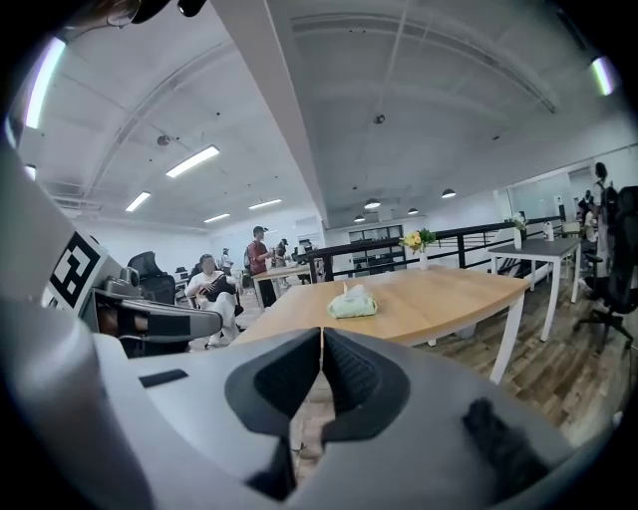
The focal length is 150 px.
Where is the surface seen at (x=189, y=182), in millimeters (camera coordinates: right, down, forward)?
(-3895, -2131, 3353)

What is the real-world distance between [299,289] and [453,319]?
90.2cm

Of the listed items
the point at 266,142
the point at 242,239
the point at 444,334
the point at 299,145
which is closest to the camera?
the point at 444,334

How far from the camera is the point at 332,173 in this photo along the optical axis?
4.38 metres

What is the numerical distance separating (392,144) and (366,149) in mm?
694

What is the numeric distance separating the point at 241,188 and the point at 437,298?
5835mm

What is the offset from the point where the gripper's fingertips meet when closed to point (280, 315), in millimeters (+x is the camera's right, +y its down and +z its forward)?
(-175, 214, 519)

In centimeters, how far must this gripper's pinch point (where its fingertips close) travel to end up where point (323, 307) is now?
58.2

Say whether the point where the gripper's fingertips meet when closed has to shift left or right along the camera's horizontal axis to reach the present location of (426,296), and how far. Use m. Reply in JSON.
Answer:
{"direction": "right", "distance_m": 0.446}

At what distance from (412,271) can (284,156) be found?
4.20m

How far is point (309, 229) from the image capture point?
573.3 cm

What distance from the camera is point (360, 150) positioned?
134.68 inches

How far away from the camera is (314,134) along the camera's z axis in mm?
2787

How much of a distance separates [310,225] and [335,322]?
5433 millimetres

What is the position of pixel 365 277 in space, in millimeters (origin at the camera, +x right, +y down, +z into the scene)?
(322, 168, 1087)

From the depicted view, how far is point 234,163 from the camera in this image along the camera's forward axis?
3.35 m

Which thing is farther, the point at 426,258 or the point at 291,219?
the point at 291,219

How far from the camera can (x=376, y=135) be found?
113.32 inches

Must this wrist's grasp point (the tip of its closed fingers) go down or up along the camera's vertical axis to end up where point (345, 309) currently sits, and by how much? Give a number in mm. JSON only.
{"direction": "down", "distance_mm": 137}

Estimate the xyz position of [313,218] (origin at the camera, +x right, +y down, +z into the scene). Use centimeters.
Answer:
(-32.4, -140.3, 572.9)

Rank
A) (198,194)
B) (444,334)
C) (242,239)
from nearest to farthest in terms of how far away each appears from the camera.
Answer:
1. (444,334)
2. (198,194)
3. (242,239)

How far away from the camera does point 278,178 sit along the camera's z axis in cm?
463.3

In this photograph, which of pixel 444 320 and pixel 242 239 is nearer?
pixel 444 320

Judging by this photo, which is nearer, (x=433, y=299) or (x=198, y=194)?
(x=433, y=299)

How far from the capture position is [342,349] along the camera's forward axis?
0.08m

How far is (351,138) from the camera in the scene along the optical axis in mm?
2983

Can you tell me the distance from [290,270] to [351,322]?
204.3cm
